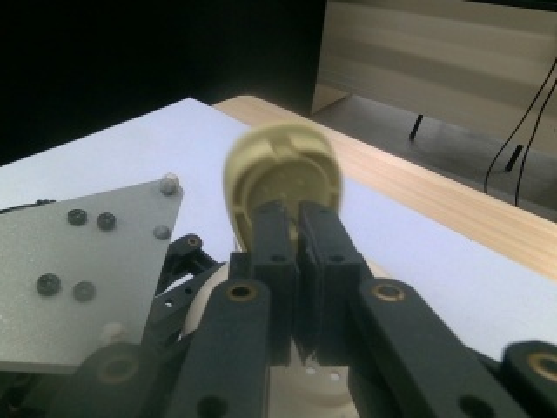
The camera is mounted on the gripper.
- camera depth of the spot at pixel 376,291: 7.2 cm
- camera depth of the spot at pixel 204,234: 31.2 cm
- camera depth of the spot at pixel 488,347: 23.9 cm
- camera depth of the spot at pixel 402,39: 132.5 cm
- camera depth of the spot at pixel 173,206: 10.7 cm
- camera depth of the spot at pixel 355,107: 205.1 cm
